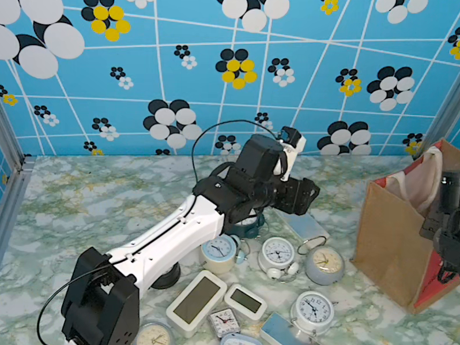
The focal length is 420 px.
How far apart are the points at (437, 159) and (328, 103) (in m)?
0.32
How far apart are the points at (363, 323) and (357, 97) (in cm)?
57.5
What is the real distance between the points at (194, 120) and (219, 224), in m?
0.61
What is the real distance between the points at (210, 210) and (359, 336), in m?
0.52
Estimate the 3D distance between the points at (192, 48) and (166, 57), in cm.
7.0
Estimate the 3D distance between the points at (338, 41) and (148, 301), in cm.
73.9
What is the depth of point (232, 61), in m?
1.04
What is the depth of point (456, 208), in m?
0.58
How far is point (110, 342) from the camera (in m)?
0.53
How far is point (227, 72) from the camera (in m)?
1.06
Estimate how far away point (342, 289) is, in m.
0.97
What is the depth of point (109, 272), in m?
0.54
